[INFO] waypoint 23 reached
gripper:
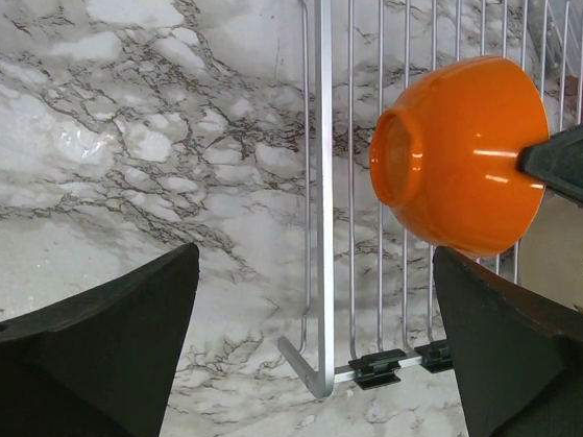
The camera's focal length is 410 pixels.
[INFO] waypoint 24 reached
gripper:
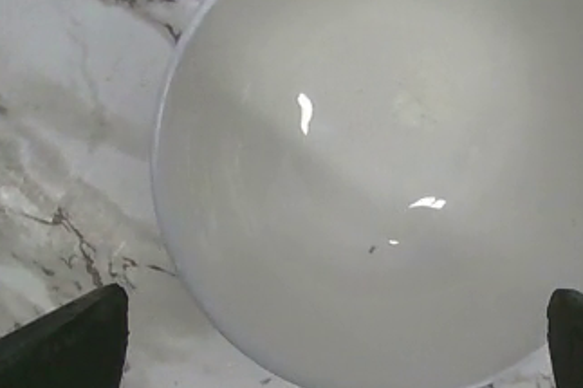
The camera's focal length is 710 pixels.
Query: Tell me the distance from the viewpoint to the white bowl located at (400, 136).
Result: It's 228 millimetres away.
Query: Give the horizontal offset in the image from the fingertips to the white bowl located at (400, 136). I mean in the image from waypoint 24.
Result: 17 millimetres to the right.
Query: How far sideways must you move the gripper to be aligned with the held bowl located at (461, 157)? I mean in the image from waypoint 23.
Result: Close to 67 millimetres to the right.
